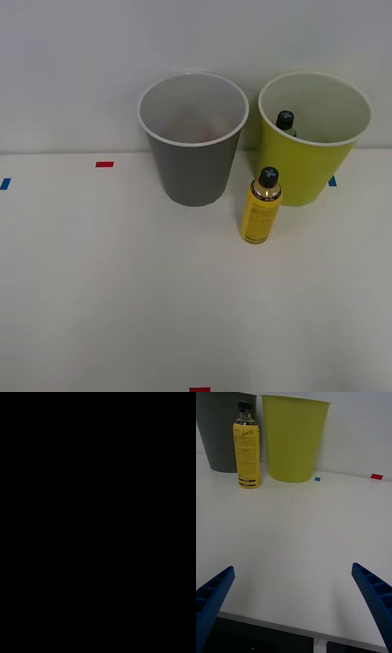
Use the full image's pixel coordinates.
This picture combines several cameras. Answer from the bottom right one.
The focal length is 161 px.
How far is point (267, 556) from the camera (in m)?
0.27
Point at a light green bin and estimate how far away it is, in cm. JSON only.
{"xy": [294, 437], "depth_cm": 44.4}
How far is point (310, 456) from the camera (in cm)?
50.3
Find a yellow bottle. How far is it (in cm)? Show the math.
Location: (246, 448)
Endpoints: (234, 446), (259, 443)
Size in pixels = sqrt((259 - 234)^2 + (446 - 443)^2) = 25 px
Real size: about 6.5 cm
Distance = focal length * real size / size in pixels = 161 * 6.5 / 25 = 41.9 cm
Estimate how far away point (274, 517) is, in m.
0.36
